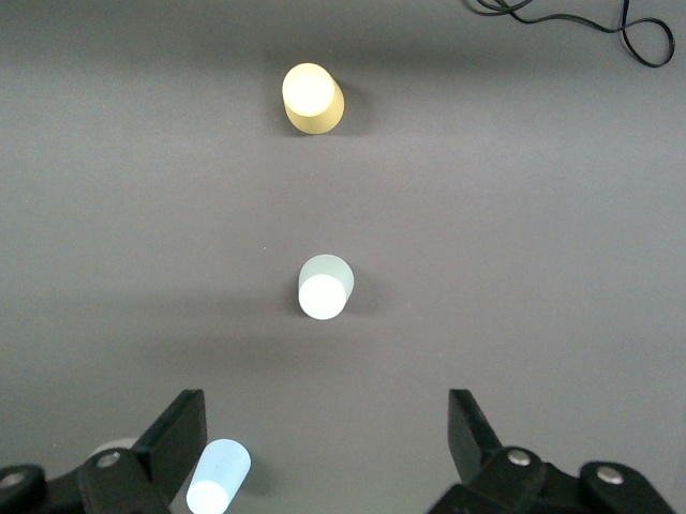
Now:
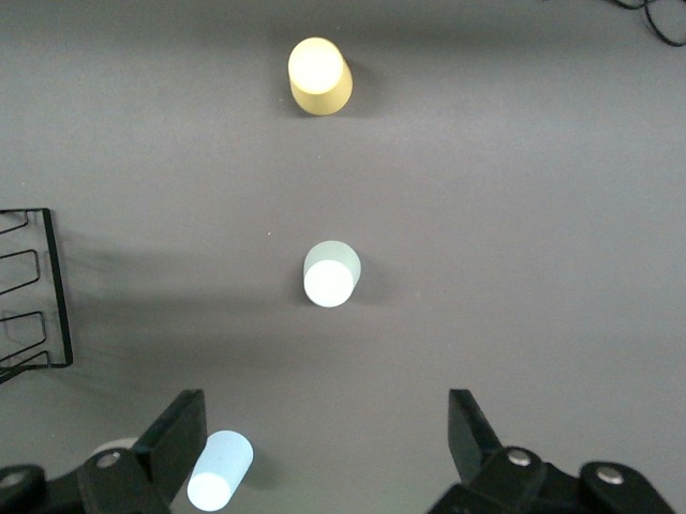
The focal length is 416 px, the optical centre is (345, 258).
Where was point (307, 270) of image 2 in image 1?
[301, 283]
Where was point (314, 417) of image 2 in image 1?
[310, 424]
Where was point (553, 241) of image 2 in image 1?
[539, 253]
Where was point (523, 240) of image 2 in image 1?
[510, 252]
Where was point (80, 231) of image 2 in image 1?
[82, 246]
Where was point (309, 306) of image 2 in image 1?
[303, 318]
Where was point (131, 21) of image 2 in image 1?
[130, 45]
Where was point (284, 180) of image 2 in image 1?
[279, 196]
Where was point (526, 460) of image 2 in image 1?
on the gripper
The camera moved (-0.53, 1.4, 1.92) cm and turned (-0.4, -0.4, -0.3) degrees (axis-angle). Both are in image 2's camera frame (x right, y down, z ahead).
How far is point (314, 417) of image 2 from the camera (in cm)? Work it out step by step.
Same point in image 1: (310, 424)
Lens distortion: small
With the camera's turn undone = (310, 424) rotated by (0.4, 0.4, 0.3) degrees = (312, 420)
Disparity in y = 420 - 417 = 3 px, too small to triangulate
Estimated depth ≈ 60.3 cm
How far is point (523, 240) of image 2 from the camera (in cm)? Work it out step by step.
Same point in image 1: (510, 252)
Lens distortion: small
With the camera's turn undone = (510, 252) rotated by (0.4, 0.4, 0.3) degrees = (513, 250)
Disparity in x = 513 - 523 = -10 px
Pixels from centre = 513 - 345 = 168 px
Depth = (focal length · move right - pixels from centre · move ahead) / disparity = (416 · (-0.53) - 168 · 1.92) / (-10) = (-220.48 - 322.56) / (-10) = -543.04 / (-10) = 54.3 cm
